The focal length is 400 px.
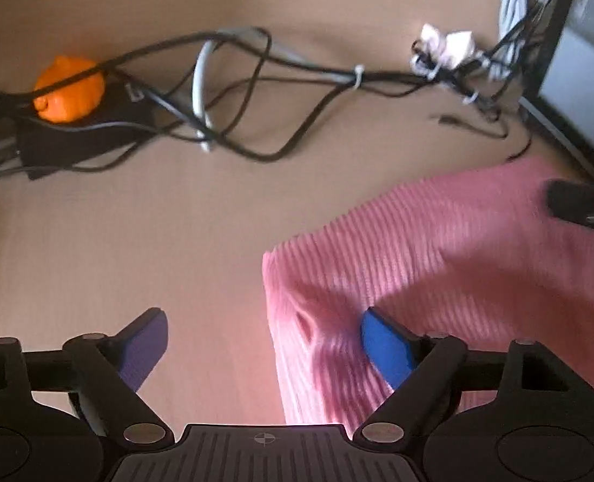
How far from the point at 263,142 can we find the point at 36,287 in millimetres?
197

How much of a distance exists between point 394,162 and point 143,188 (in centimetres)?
19.3

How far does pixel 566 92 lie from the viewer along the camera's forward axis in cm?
32.6

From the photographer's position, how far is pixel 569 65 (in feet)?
1.019

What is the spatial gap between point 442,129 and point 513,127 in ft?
0.326

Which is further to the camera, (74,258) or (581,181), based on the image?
(581,181)

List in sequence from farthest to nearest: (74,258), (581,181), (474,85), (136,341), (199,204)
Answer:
1. (474,85)
2. (581,181)
3. (199,204)
4. (74,258)
5. (136,341)

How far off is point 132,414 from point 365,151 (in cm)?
28.5

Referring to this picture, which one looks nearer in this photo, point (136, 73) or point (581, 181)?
point (136, 73)

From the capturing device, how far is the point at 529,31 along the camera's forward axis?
34.9cm

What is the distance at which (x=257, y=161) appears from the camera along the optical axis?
0.295m

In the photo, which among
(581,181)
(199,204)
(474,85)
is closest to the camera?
(199,204)

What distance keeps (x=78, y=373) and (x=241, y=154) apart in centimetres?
21.0

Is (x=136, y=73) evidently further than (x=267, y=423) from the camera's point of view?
Yes

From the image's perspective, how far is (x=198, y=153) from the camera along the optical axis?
29.5 centimetres

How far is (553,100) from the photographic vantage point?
34.4cm

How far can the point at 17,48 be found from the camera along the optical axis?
0.244 metres

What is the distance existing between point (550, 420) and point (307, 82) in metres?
0.344

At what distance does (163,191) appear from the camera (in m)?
0.268

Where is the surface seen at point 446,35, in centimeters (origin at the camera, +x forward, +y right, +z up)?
(37.1, 16.4, 21.6)

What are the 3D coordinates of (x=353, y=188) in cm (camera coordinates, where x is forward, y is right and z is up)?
(28.9, 4.1, 3.8)

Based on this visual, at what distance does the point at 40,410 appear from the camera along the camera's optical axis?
0.058 m

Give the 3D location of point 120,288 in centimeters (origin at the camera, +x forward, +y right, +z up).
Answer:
(21.7, -10.1, -2.8)
